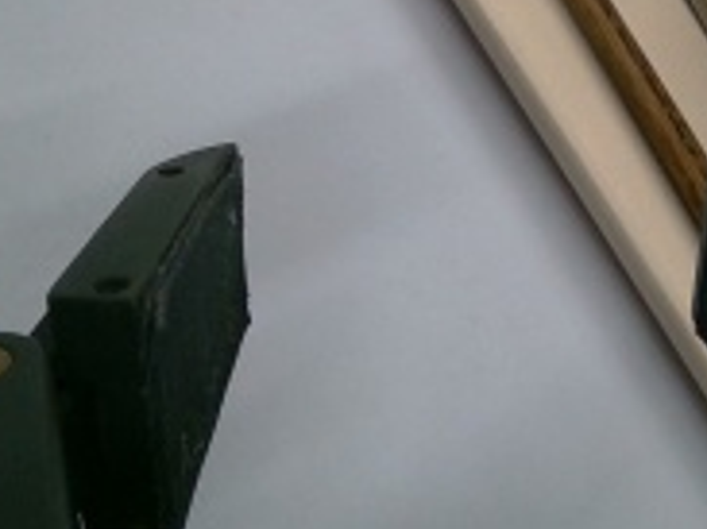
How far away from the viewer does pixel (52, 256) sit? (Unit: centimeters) Around 14.7 cm
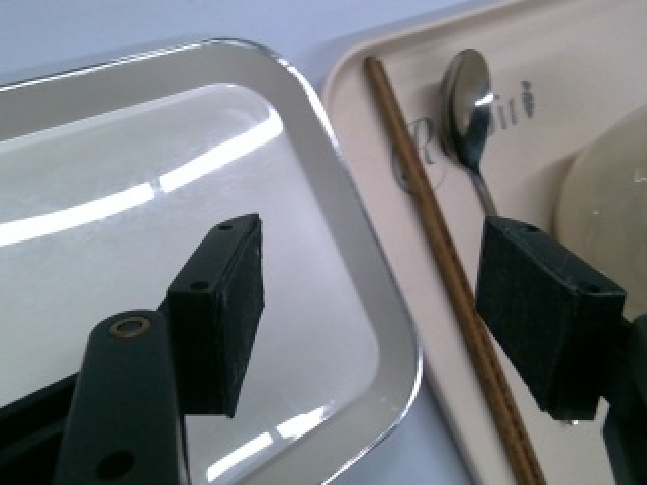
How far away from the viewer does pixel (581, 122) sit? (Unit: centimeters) Around 24.2 cm
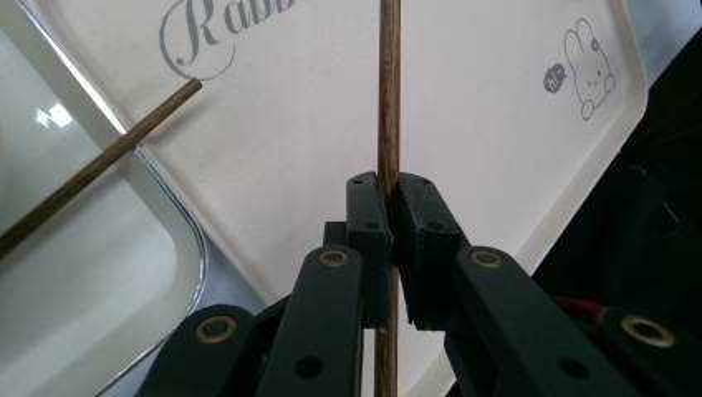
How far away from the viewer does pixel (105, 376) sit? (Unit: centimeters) Around 12.9 cm
